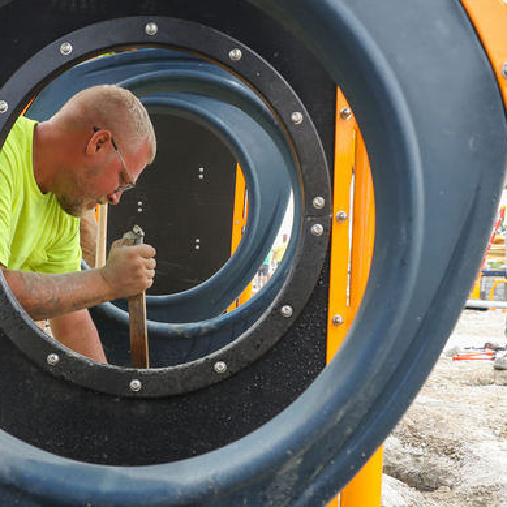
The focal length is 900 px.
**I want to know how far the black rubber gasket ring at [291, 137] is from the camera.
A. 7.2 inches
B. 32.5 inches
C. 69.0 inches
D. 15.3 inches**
C. 69.0 inches

